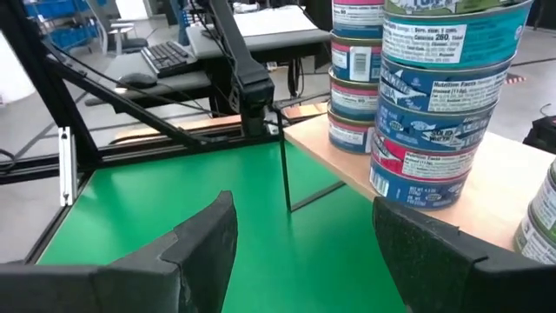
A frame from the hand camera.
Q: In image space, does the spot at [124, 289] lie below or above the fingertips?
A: In the picture, the spot at [124, 289] is below the fingertips.
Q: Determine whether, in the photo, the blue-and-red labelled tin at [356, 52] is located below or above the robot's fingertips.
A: The blue-and-red labelled tin at [356, 52] appears above the robot's fingertips in the photo.
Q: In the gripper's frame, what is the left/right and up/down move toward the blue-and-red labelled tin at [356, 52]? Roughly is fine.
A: It's 2 in right and 2 in up in the gripper's frame.
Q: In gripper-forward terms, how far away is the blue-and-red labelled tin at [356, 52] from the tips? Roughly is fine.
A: About 7 in along the axis.
